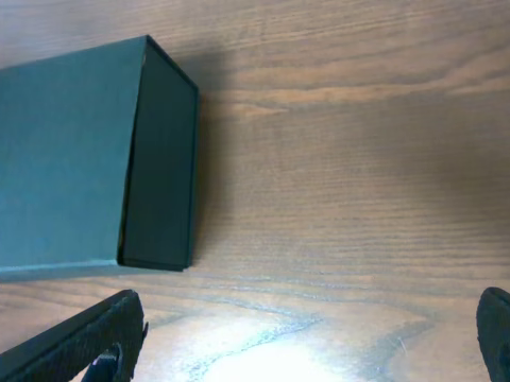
Do the fingers need to come up or go down in the wrist cam's view to aim at the box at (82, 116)?
up
Is the target, the box, left or right of where the fingers are?
left
How far ahead of the fingertips, along the approach axis, is the box?
185 mm
